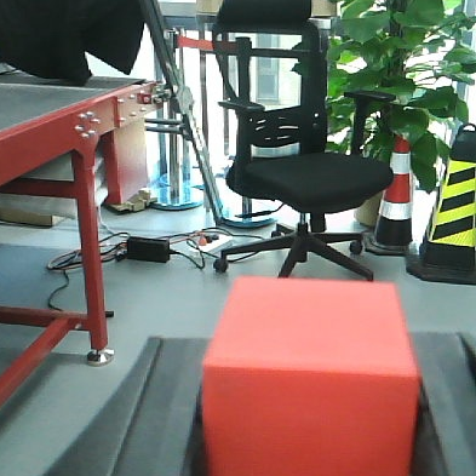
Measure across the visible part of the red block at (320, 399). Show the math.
Physical size ≈ 3.0 cm
Opposite edges: (202, 399), (417, 399)
Apparent size = 417 - 202 = 215 px
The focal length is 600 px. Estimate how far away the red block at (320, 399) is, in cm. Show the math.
Distance = focal length * physical size / apparent size = 600 * 3.0 / 215 = 8.4 cm
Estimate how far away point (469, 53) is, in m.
2.701
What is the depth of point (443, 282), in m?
2.334
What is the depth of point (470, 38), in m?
2.869
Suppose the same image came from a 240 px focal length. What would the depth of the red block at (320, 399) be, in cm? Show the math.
Distance = focal length * physical size / apparent size = 240 * 3.0 / 215 = 3.3 cm
